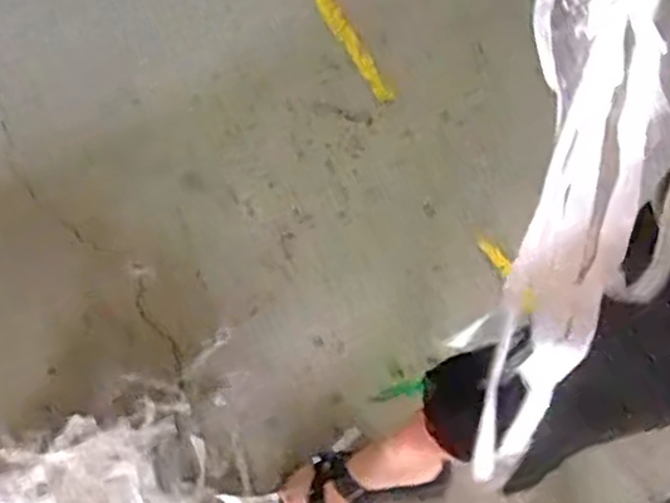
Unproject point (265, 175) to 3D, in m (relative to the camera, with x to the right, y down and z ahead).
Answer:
(-0.125, -0.139, 1.491)

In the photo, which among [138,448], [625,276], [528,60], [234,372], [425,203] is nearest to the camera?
[625,276]

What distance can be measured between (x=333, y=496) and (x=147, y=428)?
0.276 m

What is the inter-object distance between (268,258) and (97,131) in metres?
0.548

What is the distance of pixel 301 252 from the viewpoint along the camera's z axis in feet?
4.546

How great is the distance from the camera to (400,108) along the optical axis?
5.127 ft

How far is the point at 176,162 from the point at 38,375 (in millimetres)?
427

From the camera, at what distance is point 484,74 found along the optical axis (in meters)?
1.617

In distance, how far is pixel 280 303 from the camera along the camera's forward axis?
134.8 centimetres

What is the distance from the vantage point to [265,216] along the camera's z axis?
1.474 metres

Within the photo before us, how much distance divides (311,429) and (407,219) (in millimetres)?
405

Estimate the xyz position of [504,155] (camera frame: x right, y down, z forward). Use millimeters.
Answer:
(304, -172, 1449)

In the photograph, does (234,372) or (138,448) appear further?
(234,372)

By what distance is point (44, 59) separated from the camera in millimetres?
1855

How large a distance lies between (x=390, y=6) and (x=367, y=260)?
2.083ft

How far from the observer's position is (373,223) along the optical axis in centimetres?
141.1

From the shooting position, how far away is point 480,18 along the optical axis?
66.40 inches

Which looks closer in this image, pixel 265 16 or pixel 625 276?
pixel 625 276

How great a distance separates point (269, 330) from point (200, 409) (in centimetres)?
16.8

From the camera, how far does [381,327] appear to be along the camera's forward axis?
133.9 centimetres

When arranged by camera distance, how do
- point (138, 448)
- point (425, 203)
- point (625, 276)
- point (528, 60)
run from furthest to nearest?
point (528, 60) → point (425, 203) → point (138, 448) → point (625, 276)

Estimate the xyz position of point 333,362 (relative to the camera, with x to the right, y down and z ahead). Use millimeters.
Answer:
(-1, 173, 1305)
